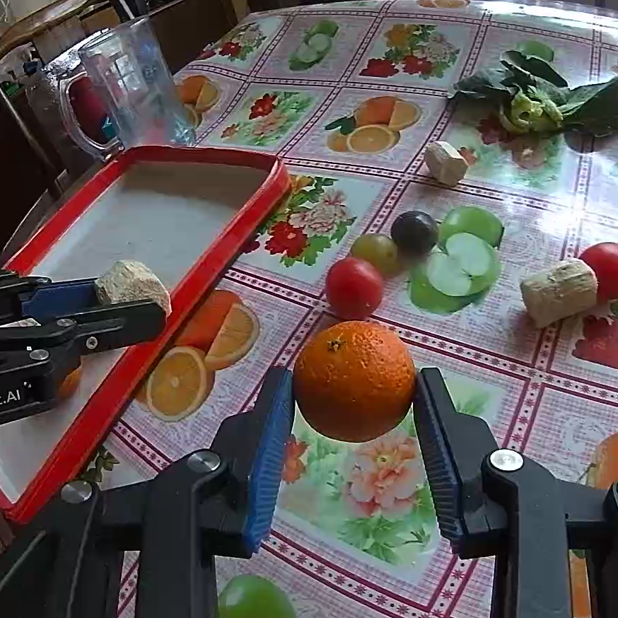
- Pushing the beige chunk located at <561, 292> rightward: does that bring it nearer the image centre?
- No.
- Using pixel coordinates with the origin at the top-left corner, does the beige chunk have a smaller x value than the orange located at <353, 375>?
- No.
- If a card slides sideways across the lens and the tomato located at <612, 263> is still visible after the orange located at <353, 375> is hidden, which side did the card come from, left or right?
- Left.
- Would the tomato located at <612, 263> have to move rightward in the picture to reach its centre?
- No.
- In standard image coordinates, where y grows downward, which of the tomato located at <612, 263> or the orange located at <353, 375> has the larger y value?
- The orange.
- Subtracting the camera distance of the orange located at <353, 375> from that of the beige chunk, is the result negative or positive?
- Positive.
